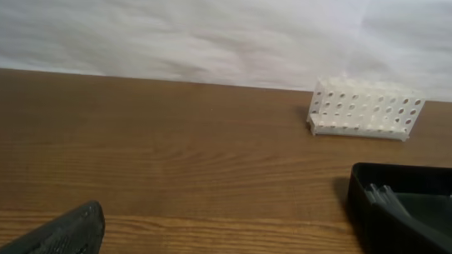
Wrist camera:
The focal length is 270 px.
[request] Which way should I jog the tool to line it up with the white rack at (358, 108), left or right?
[reply] right
[request] tcp to the white rack at (358, 108) along the approach axis, how far
[reply] approx. 35.7 cm
